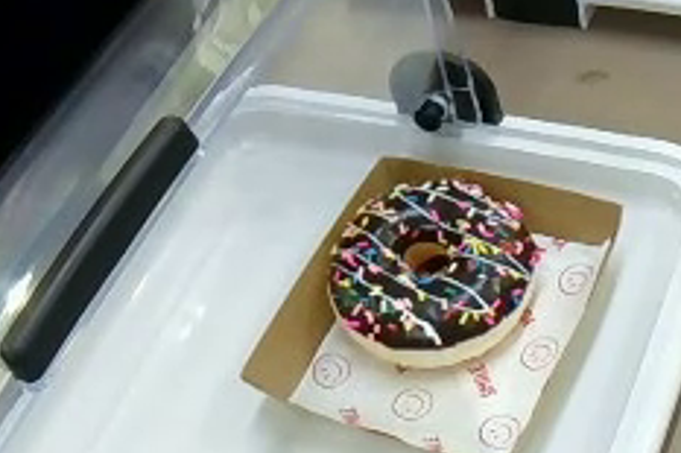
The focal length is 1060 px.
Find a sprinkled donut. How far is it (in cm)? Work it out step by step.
Location: (434, 264)
Opposite edges: (388, 358), (474, 185)
Apparent size = sqrt((474 - 388)^2 + (358 - 185)^2) = 193 px
True size: about 9.1 cm
Depth = focal length * true size / apparent size = 1060 * 9.1 / 193 = 50.0 cm
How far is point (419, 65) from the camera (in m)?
0.506
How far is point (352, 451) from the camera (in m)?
0.461
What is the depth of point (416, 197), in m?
0.491
